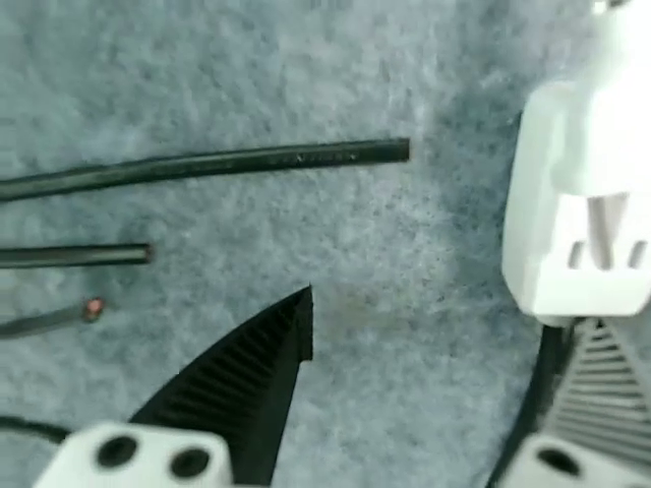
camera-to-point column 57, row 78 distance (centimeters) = 11
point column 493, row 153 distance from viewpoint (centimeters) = 11
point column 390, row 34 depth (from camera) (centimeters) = 10
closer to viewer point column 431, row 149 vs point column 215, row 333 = point column 431, row 149
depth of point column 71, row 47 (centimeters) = 10
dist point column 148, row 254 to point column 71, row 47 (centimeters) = 5
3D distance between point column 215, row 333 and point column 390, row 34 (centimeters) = 9
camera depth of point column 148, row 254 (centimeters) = 13
